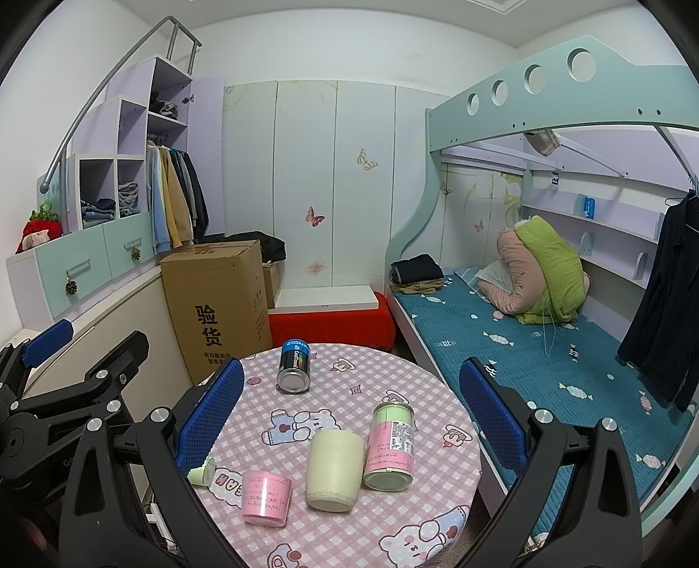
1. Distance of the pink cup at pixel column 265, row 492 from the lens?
24.8 centimetres
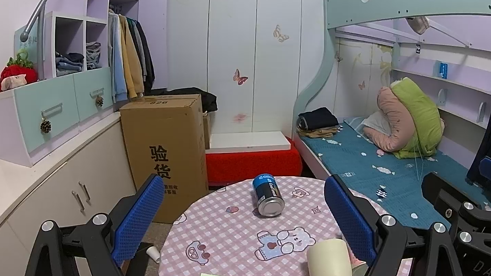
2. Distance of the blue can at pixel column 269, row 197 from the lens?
45.9 centimetres
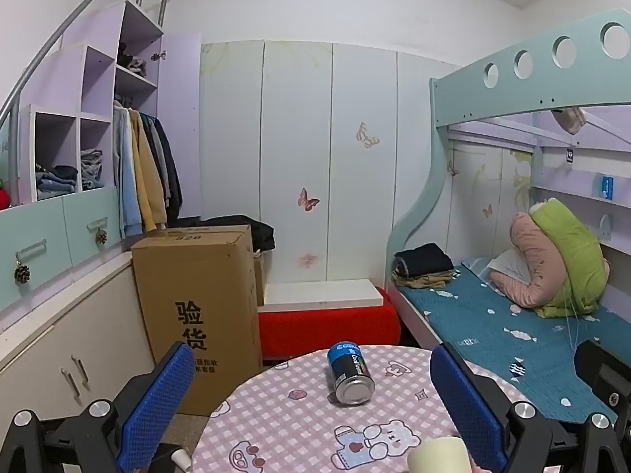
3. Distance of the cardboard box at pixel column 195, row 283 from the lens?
106.9 centimetres
